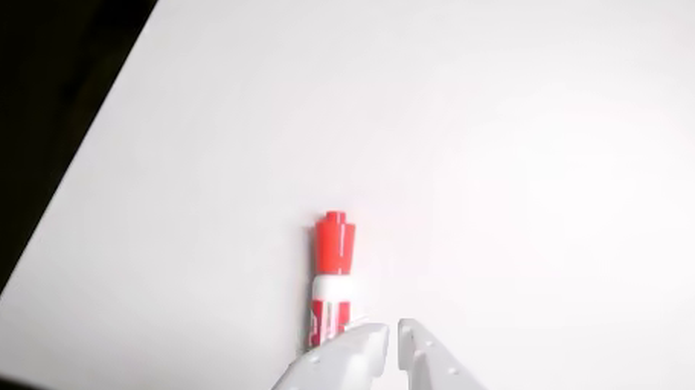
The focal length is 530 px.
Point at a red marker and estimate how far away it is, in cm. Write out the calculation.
Location: (333, 233)
Endpoints: (313, 278), (352, 280)
Apparent span = sqrt((352 - 313)^2 + (280 - 278)^2) = 39 px
Actual span: about 1.7 cm
Distance from the camera = focal length * actual span / apparent span = 530 * 1.7 / 39 = 23.1 cm
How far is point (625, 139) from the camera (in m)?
0.248
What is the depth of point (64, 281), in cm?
24.5
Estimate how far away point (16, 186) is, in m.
0.245
